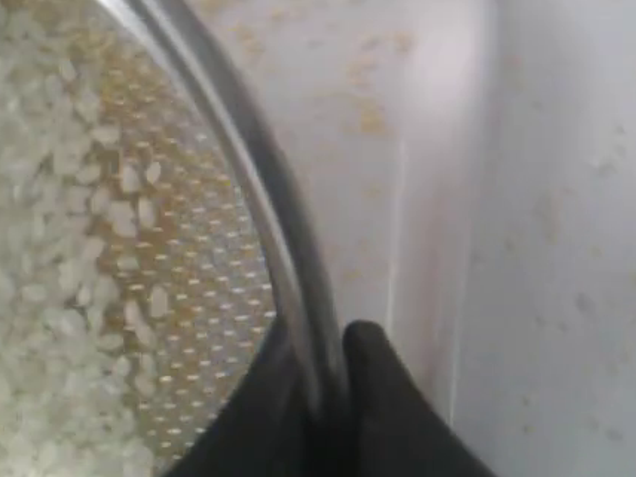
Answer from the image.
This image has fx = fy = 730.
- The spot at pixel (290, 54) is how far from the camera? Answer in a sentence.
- Along the camera's viewing axis, the spot at pixel (290, 54) is 177 millimeters out.
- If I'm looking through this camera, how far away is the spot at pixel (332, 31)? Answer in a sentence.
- The estimated depth of the spot at pixel (332, 31) from the camera is 176 millimeters.
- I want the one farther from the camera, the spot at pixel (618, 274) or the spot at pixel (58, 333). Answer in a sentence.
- In terms of distance to the camera, between the spot at pixel (618, 274) and the spot at pixel (58, 333) the larger belongs to the spot at pixel (618, 274).
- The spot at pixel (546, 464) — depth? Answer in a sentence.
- The camera sees the spot at pixel (546, 464) at a depth of 191 millimeters.
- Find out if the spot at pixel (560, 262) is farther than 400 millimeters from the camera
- nope
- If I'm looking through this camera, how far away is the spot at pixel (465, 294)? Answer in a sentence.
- From where the picture was taken, the spot at pixel (465, 294) is about 180 millimeters away.
